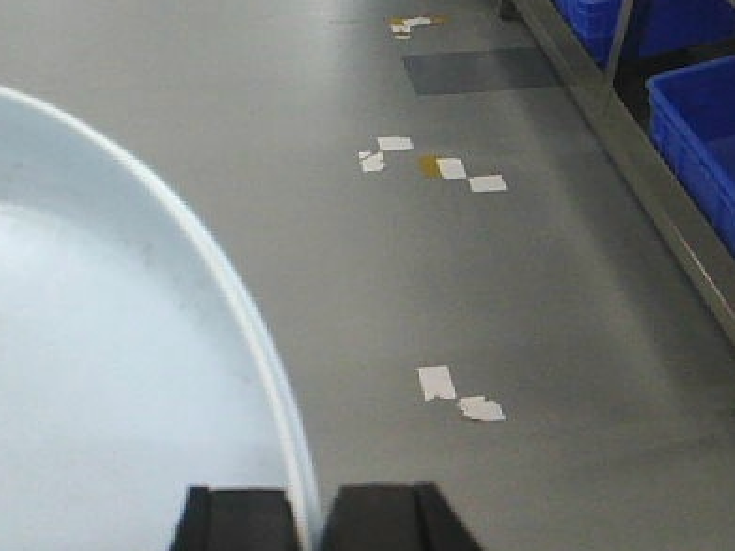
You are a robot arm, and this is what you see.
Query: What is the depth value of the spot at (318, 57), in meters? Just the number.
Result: 2.102
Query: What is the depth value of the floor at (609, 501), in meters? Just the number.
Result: 1.281
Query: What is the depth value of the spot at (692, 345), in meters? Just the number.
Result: 1.532
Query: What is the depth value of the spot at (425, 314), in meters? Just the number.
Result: 1.520
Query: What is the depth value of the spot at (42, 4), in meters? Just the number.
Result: 2.210
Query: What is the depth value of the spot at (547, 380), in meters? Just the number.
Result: 1.433
